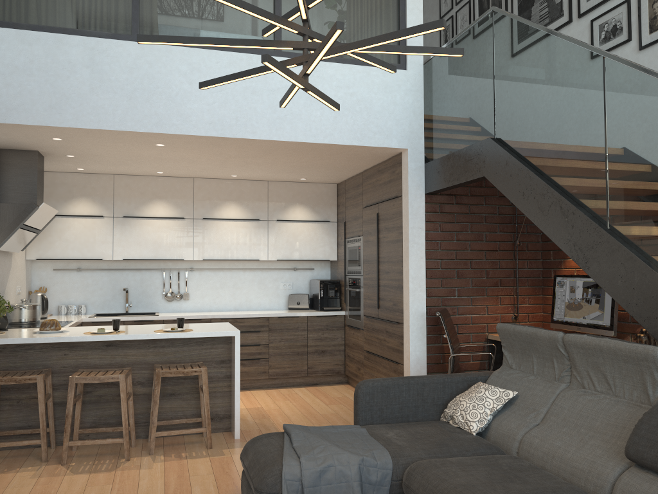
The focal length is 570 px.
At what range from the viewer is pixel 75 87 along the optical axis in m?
4.27

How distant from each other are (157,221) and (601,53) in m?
4.80

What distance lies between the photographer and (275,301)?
7065 mm

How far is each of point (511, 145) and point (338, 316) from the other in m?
3.37

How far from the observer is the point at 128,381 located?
4.29m

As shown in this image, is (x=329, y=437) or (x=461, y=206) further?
(x=461, y=206)

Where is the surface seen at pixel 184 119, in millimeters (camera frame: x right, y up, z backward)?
(-1137, 1006, -4492)

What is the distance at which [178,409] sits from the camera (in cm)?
460

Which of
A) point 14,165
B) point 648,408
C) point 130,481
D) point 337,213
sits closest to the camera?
point 648,408

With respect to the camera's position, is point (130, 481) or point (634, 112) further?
point (130, 481)

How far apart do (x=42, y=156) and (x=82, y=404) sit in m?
2.33

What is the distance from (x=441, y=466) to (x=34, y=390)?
3218mm

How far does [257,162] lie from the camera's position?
18.5 feet

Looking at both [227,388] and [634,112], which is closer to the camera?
[634,112]

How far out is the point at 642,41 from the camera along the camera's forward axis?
4.25 meters

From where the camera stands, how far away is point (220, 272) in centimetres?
689

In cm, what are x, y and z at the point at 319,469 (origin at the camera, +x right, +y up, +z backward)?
(-5, -104, -266)

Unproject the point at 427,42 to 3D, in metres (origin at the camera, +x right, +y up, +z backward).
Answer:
(1.34, 2.77, -7.71)

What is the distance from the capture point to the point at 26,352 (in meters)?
4.31

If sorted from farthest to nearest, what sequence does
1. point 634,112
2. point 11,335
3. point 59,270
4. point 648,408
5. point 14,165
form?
1. point 59,270
2. point 14,165
3. point 11,335
4. point 634,112
5. point 648,408

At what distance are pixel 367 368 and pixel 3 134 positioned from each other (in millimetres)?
3946

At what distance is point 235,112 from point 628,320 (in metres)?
3.48

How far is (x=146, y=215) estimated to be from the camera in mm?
6366
